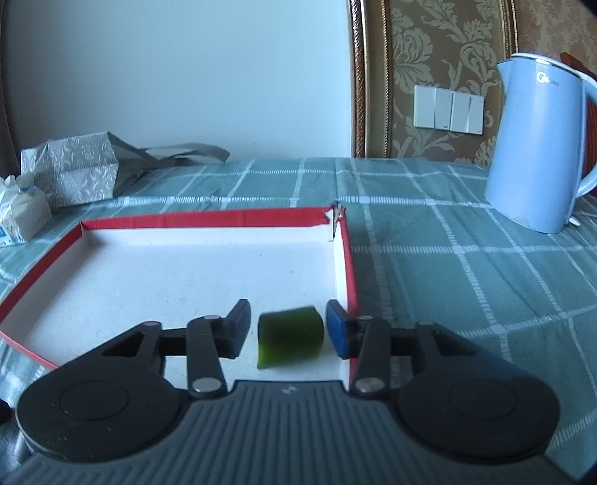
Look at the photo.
The 3D distance between the spot at 69,123 and the spot at 396,422 comes to 101.9 centimeters.
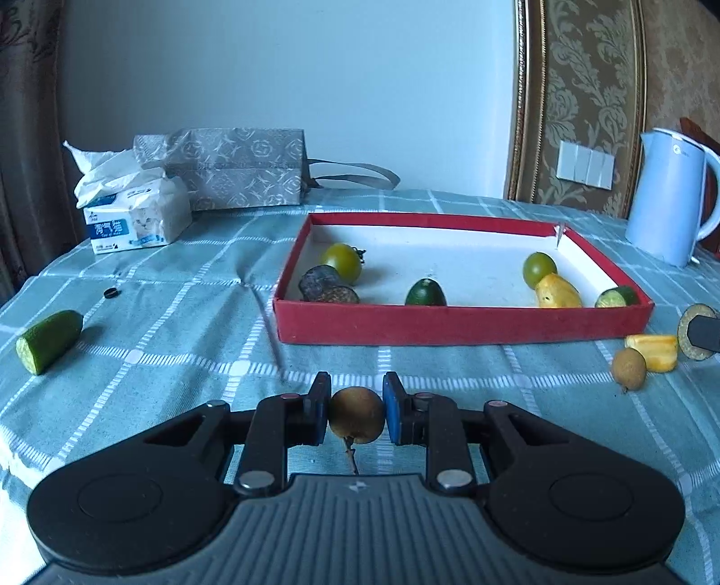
The 3D distance between the spot at 497,388 and the spot at 357,187 comes to 49.7 centimeters.
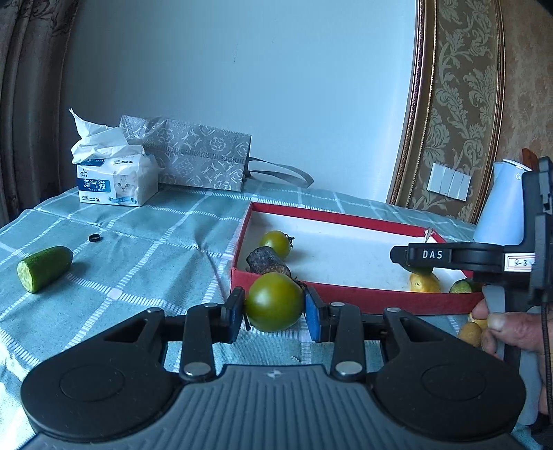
The 3D distance between the spot at 326,265 and the spot at 265,212 comes to 13.3 centimeters.
